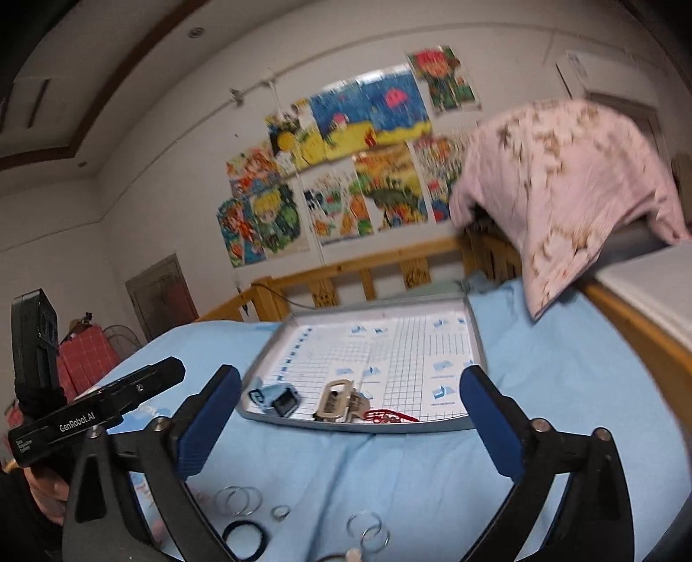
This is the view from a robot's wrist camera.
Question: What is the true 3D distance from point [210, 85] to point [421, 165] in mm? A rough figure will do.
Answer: 1333 mm or so.

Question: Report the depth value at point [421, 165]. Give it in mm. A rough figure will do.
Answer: I'd estimate 1020 mm.

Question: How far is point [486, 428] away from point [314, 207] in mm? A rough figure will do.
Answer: I'd say 1217 mm.

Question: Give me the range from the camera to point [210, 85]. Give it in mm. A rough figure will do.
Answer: Maybe 1069 mm.

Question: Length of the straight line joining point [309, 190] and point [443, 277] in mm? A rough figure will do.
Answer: Around 729 mm, point to point.

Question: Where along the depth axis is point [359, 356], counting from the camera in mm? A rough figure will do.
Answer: Approximately 409 mm.

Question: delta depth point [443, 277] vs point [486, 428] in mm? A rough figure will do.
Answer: Close to 1053 mm.

